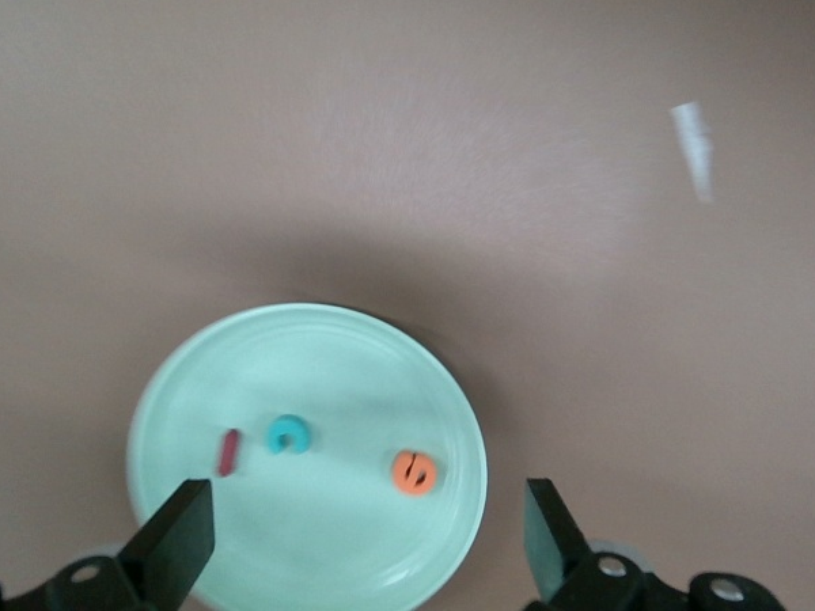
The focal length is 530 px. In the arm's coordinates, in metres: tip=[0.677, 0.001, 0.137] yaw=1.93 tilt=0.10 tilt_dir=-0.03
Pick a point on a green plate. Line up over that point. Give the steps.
Green plate: pixel (319, 530)
Where the gripper would land: (394, 357)
Offset right in the picture ≈ -0.049 m
Offset up in the picture ≈ -0.110 m
Picture right, in the arm's axes = (cos(yaw), sin(yaw)) = (cos(1.93), sin(1.93)) = (-0.352, 0.936)
Picture up, in the arm's axes = (-sin(yaw), cos(yaw)) = (-0.936, -0.352)
Move = offset right * picture right + offset up * picture up = -0.049 * (-0.352, 0.936) + (-0.110) * (-0.936, -0.352) = (0.120, -0.007) m
New position = tip + move = (0.677, 0.001) + (0.120, -0.007) = (0.797, -0.006) m
Distance to move = sqrt(0.120^2 + (-0.007)^2) = 0.120 m
Lined up before the move (within 0.02 m)? 0.120 >= 0.02, so no
